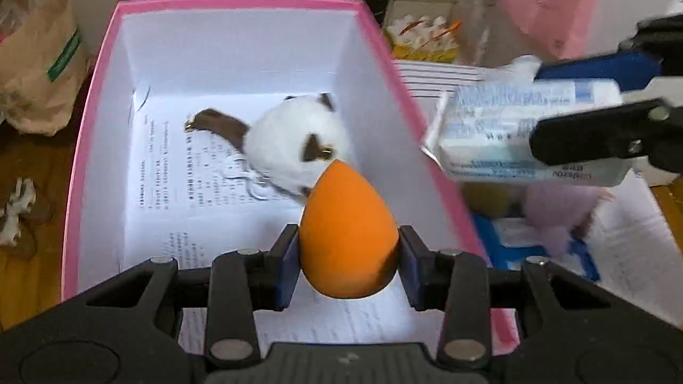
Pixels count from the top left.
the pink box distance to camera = 11.2 in
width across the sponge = 1.5 in
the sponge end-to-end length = 2.1 in
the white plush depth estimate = 10.8 in
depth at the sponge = 5.5 in
